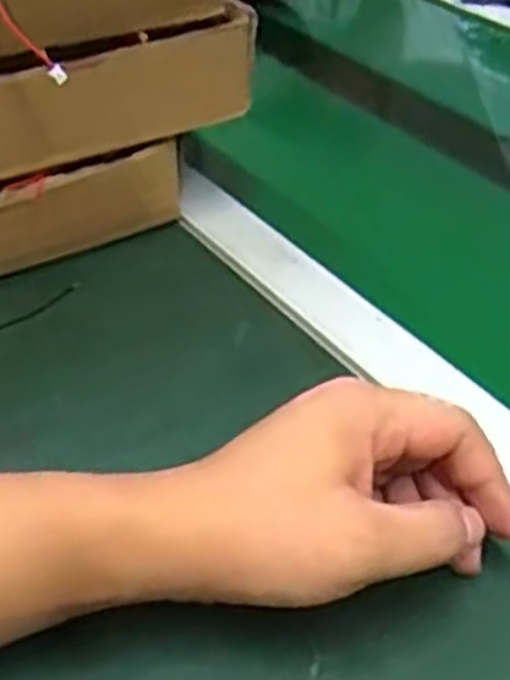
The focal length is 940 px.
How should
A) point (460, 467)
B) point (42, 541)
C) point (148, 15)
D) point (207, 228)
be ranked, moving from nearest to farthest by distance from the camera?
point (42, 541)
point (460, 467)
point (148, 15)
point (207, 228)

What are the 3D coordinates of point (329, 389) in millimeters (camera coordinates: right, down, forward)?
(27, 18, 339)

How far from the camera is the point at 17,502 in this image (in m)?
0.30

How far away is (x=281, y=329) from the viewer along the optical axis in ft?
1.64

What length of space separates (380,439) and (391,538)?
0.04 meters

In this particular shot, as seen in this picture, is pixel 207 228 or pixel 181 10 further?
pixel 207 228

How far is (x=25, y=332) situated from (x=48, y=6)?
156 millimetres

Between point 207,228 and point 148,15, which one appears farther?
point 207,228

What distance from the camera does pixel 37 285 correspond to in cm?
51.2

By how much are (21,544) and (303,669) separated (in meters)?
0.11

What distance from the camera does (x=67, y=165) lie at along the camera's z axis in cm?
49.4

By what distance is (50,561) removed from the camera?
29.6 cm

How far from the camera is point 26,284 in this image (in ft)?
1.68

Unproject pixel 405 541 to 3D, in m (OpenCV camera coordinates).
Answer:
(0.050, 0.067, 0.314)

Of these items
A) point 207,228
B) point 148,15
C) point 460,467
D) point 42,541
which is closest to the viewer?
point 42,541

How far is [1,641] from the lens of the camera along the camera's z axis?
30.8 centimetres

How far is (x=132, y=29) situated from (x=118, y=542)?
29.3 cm

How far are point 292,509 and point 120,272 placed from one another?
0.25 metres

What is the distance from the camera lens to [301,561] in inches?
11.91

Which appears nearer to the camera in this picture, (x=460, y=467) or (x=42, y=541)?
(x=42, y=541)

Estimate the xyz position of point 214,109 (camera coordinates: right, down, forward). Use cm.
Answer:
(-2.2, -12.6, 52.4)

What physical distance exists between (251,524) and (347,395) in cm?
6.1

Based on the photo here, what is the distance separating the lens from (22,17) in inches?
17.47
